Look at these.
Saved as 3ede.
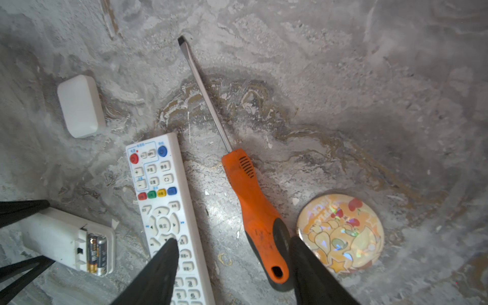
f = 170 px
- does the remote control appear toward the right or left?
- left
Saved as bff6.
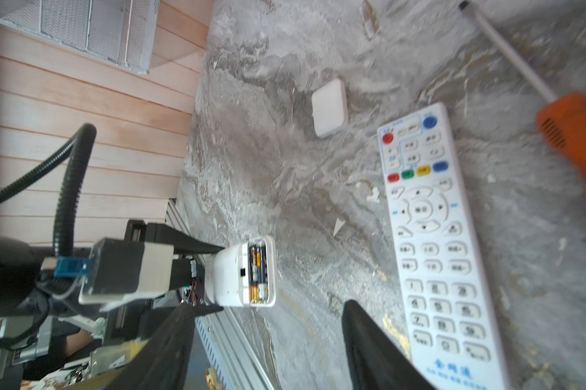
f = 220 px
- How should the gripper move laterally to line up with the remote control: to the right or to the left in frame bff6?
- right
